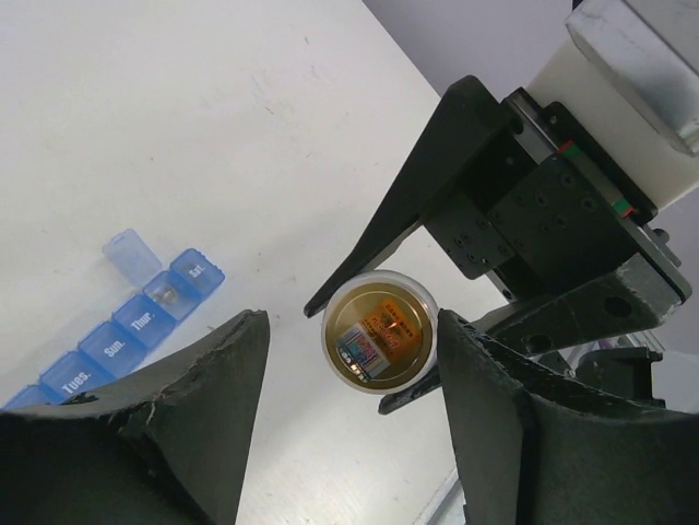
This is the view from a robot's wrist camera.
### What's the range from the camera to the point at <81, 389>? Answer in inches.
That's 11.0 inches.

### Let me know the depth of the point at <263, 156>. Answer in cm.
45.3 centimetres or so.

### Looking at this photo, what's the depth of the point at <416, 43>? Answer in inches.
Close to 26.9 inches.

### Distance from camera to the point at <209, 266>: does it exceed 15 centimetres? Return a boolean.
true

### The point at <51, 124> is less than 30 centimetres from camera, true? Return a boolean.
false

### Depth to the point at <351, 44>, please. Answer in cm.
It's roughly 60.6 centimetres from the lens.

